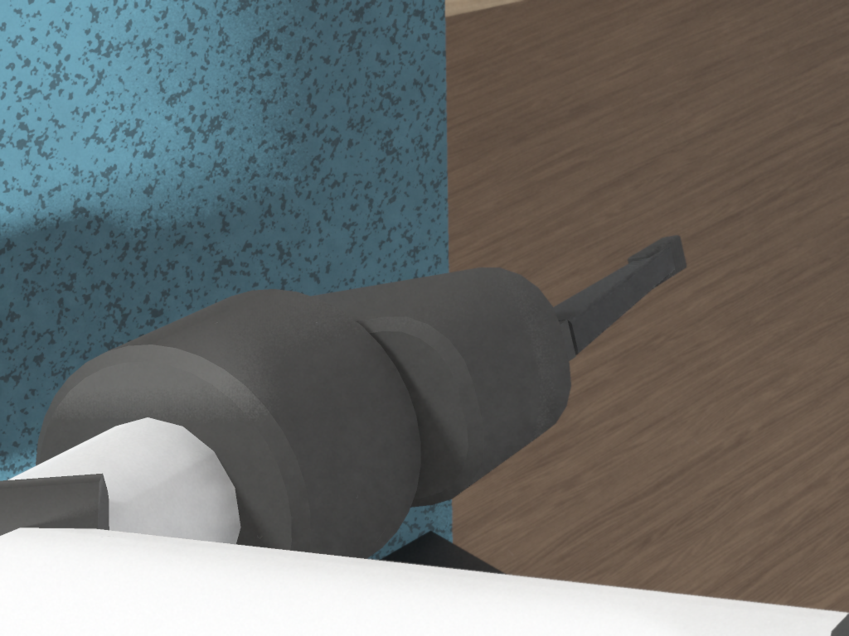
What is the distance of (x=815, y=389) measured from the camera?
2.670 metres

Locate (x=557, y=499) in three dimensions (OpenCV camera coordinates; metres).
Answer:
(0.150, 0.205, 2.475)

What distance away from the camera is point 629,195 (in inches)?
123.50

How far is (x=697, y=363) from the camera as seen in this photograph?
272.8 centimetres

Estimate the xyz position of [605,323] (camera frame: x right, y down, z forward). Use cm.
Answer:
(4.9, 0.1, 59.0)

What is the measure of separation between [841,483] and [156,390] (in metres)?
2.094

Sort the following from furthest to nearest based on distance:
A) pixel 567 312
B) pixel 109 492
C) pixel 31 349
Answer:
pixel 31 349
pixel 567 312
pixel 109 492

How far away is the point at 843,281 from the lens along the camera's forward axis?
114.43 inches

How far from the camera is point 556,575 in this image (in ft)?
7.709

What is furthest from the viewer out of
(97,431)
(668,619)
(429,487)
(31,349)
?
(31,349)

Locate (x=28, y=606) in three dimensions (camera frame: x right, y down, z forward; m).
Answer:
(-0.069, 0.050, 0.382)

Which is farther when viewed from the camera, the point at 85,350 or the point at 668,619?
the point at 85,350

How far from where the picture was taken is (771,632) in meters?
0.300

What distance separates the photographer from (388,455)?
1.641 ft

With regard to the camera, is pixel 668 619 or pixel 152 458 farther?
pixel 152 458

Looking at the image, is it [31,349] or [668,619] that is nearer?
[668,619]

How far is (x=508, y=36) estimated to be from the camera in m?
3.663

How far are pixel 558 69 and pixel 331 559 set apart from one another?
3.212 metres

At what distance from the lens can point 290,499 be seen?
0.467 meters

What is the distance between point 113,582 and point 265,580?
0.107ft

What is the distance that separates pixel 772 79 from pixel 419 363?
304.9cm

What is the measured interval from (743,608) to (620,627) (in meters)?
0.017

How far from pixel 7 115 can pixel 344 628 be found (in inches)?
13.83
